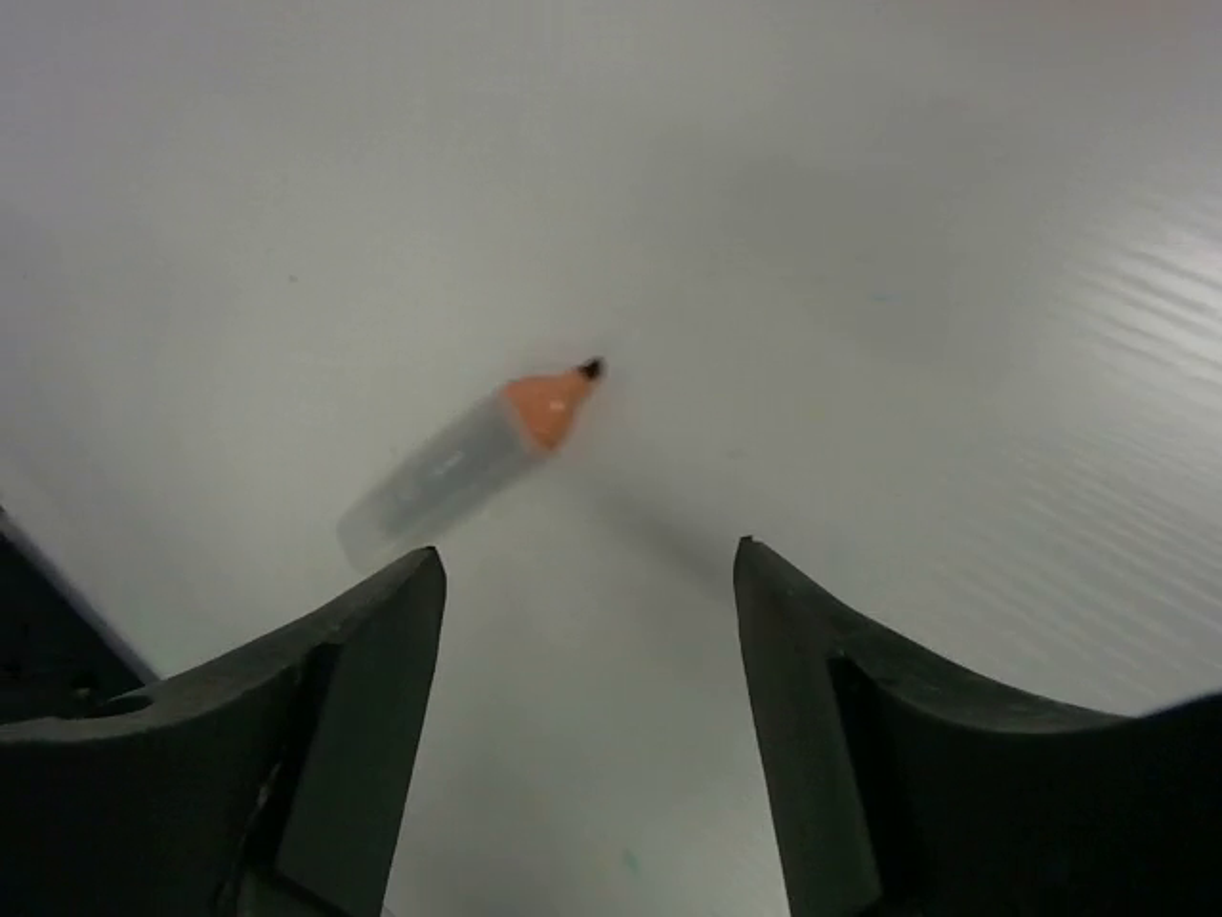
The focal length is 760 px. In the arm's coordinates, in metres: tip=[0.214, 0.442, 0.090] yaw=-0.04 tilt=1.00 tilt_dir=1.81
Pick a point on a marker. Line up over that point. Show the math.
Marker: pixel (516, 428)
Going straight down, the gripper lands at: (685, 548)
Offset right in the image ~ -0.048 m
Offset up in the image ~ 0.034 m
Image right, in the arm's axes = (cos(yaw), sin(yaw)) = (cos(-0.04), sin(-0.04)) = (0.999, -0.040)
Image up, in the arm's axes = (-sin(yaw), cos(yaw)) = (0.040, 0.999)
Move = offset right * image right + offset up * image up = -0.048 * (0.999, -0.040) + 0.034 * (0.040, 0.999) = (-0.047, 0.036) m
Goal = tip + move = (0.214, 0.442) + (-0.047, 0.036) = (0.167, 0.478) m
Distance to move = sqrt((-0.047)**2 + 0.036**2) = 0.059 m
Lined up before moving (within 0.02 m)? 0.059 >= 0.02, so no
